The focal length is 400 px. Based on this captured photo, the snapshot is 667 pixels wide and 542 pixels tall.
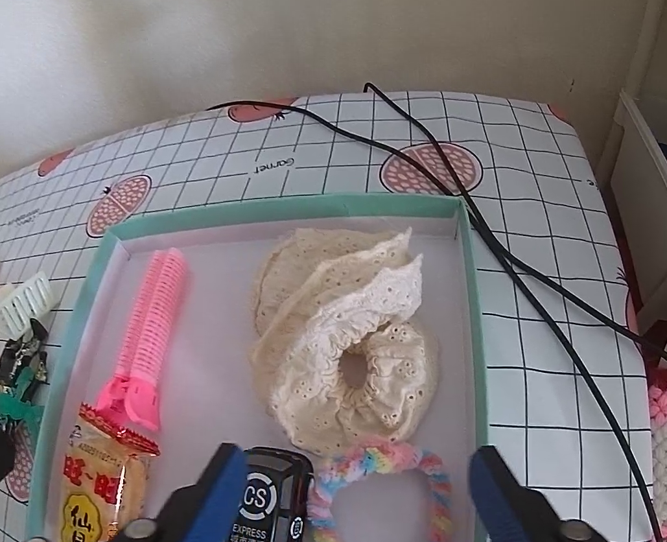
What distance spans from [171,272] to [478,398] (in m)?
0.177

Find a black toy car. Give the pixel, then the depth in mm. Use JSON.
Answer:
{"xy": [269, 529], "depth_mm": 128}

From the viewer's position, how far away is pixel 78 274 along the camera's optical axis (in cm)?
27.6

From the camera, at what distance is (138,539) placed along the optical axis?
61 mm

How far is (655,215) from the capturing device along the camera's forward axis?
0.254 metres

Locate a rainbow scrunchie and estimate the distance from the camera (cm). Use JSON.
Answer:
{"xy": [386, 522], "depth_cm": 14.5}

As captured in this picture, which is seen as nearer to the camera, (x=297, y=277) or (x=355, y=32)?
(x=297, y=277)

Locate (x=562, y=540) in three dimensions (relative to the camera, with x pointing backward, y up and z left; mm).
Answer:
(-57, -52, -47)

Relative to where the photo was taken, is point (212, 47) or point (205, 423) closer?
point (205, 423)

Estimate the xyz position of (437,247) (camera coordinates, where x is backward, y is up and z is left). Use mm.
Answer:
(-221, 14, -58)

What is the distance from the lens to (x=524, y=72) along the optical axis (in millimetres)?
338

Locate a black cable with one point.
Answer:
[542, 276]

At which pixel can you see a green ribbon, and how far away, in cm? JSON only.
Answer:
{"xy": [15, 408], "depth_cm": 18.9}

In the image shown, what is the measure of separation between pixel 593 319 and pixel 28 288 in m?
0.371

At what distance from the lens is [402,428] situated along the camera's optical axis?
0.502ft

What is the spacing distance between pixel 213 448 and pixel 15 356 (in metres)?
0.175

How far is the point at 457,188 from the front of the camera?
0.250m

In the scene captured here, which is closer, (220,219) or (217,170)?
(220,219)

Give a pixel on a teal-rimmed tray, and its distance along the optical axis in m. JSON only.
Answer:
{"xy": [470, 305], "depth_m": 0.179}

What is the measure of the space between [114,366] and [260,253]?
115 mm

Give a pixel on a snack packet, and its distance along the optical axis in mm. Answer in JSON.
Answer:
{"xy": [101, 490], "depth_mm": 140}

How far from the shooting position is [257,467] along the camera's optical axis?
14.3cm

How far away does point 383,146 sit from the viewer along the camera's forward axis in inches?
10.85
